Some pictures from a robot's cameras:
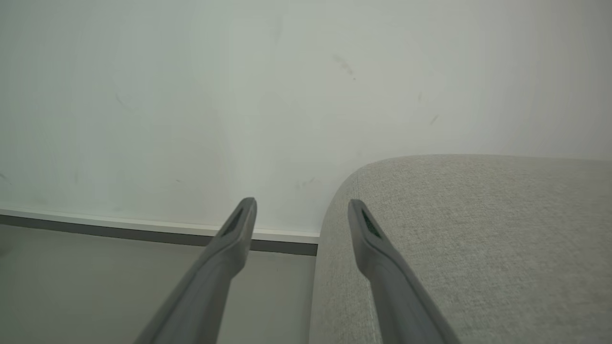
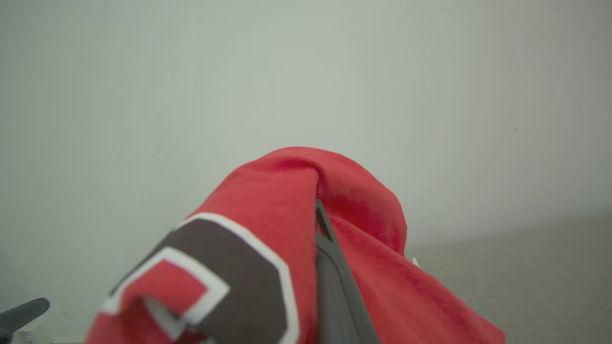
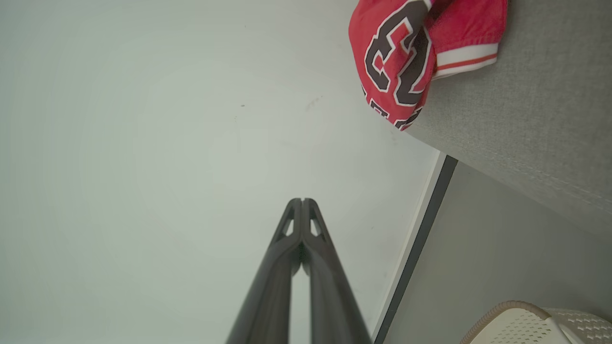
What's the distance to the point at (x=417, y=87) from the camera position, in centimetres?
19.6
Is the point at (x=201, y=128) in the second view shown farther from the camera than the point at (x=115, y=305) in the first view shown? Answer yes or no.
Yes.
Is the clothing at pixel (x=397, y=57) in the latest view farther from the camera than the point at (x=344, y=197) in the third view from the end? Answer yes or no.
No.
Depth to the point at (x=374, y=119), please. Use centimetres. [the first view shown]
40.8
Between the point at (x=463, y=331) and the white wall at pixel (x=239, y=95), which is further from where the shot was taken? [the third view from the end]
white wall at pixel (x=239, y=95)
